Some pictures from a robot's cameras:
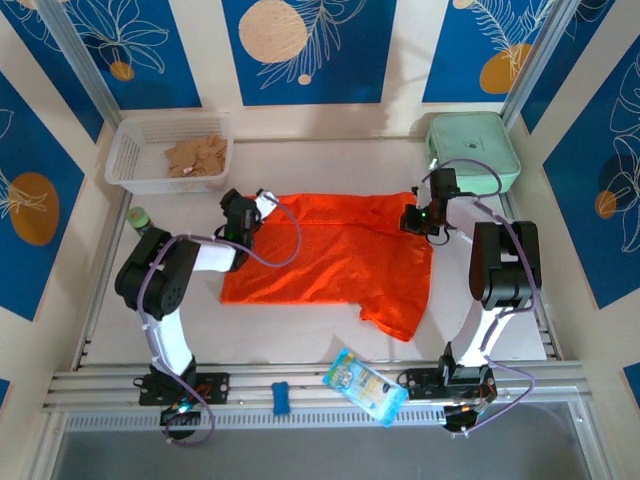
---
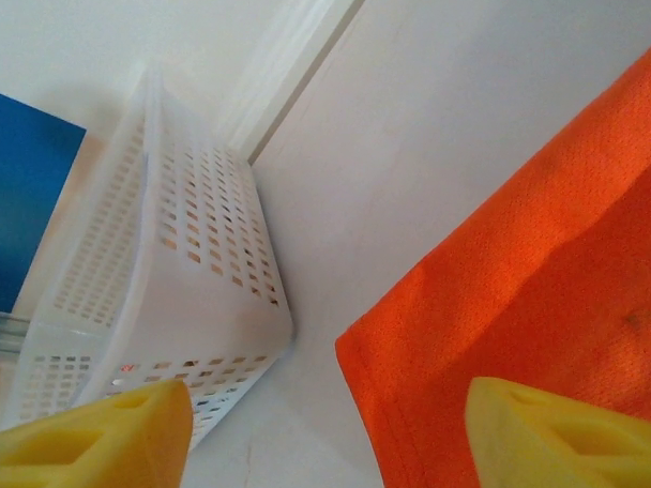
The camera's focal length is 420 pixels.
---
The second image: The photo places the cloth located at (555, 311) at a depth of 128 mm.
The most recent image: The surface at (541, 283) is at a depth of 134 mm.
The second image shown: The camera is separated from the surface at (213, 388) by 227 mm.
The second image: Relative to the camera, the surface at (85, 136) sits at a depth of 349 mm.
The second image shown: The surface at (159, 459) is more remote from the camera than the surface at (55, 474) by 21 mm.
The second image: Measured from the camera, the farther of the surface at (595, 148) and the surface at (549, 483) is the surface at (595, 148).
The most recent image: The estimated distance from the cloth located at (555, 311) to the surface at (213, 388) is 174 mm.
